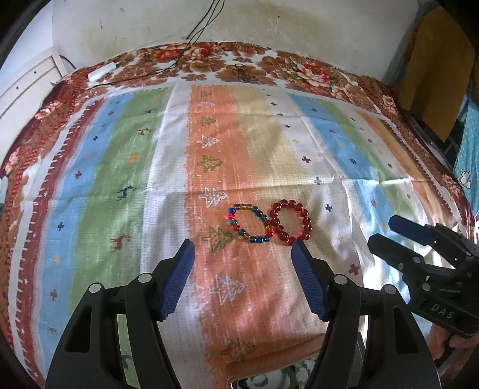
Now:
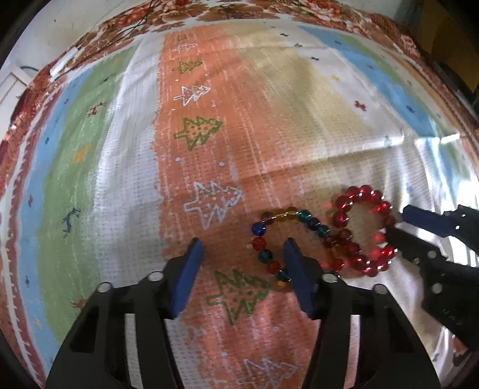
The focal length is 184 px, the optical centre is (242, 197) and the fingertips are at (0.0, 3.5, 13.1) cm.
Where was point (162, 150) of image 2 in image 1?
[190, 169]
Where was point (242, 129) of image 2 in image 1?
[232, 166]
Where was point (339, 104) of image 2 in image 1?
[290, 158]
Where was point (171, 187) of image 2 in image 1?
[193, 187]
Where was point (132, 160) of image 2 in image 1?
[172, 170]
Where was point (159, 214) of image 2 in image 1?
[185, 197]
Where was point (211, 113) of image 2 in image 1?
[217, 155]
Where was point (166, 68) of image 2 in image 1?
[193, 119]
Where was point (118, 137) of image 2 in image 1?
[162, 155]
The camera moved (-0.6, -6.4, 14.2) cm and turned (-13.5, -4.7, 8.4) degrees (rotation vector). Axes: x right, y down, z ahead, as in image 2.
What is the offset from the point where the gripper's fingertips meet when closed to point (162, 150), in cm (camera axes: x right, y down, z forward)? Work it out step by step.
Same point in image 1: (190, 169)
Lens distortion: too large to triangulate
Depth ≈ 14.6 cm
Right of the camera ≈ -7.0 cm
Down from the camera ≈ -4.1 cm
Offset = (right, down, depth) − fingertips = (-7.0, -4.1, 14.6) − (0.0, 3.5, 13.1) = (-7.0, -7.6, 1.5) cm
Between the fingers? no
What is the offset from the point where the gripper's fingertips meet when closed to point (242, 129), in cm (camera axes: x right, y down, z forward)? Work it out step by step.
Same point in image 1: (232, 166)
Lens distortion: small
Corrected for the turn = (232, 166) rotated by (13.5, 4.7, -8.4) degrees = (239, 120)
Shift in y = 120 − 129 = -9 px, too small to triangulate
Depth ≈ 15.3 cm
Right of the camera ≈ 0.0 cm
Down from the camera ≈ -5.9 cm
Offset = (right, down, depth) − fingertips = (0.0, -5.9, 15.3) − (0.0, 3.5, 13.1) = (0.0, -9.4, 2.2) cm
Between the fingers? no
